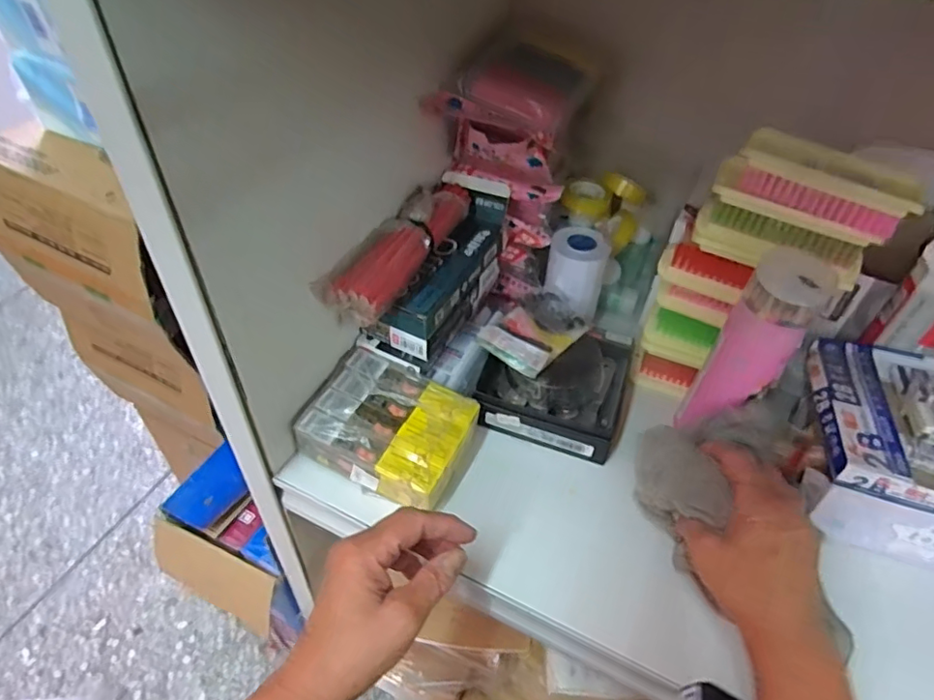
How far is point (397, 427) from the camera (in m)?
0.48
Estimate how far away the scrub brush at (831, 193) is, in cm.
44.6
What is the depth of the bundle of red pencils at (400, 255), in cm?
50.6
